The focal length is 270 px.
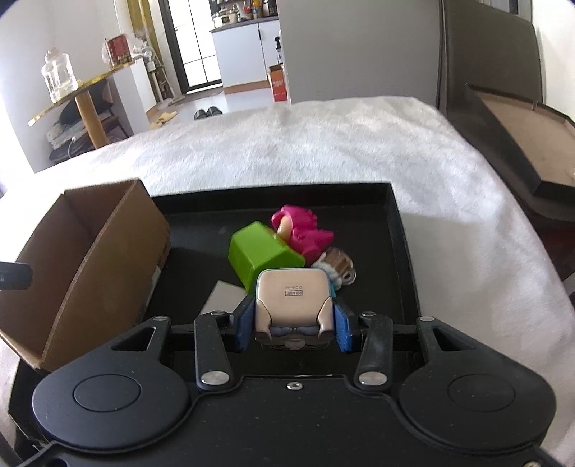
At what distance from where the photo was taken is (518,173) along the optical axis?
13.25 inches

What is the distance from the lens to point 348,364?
185 millimetres

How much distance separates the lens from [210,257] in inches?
10.95

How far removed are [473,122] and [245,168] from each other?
517 mm

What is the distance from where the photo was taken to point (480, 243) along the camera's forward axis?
24.1 centimetres

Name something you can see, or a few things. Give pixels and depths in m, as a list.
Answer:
- flat white wall charger (221, 296): 0.221 m
- open brown cardboard box (90, 259): 0.164 m
- black plastic tray (399, 234): 0.237 m
- lime-green plastic block (259, 253): 0.211 m

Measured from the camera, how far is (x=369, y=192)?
0.946ft

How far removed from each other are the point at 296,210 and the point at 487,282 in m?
0.21

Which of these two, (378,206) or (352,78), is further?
(352,78)

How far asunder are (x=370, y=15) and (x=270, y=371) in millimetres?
1627

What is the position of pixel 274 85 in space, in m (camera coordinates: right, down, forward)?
(-0.176, -1.249, 1.951)

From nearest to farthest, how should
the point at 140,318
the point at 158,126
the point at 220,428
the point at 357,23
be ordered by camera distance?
1. the point at 220,428
2. the point at 140,318
3. the point at 357,23
4. the point at 158,126

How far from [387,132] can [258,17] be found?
2698 millimetres

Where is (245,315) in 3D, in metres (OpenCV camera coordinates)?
(-0.021, 0.034, 0.108)

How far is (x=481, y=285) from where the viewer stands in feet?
0.68

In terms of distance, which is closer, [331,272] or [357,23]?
[331,272]

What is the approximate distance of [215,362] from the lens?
0.204 feet

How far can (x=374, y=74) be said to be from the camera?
1313 mm
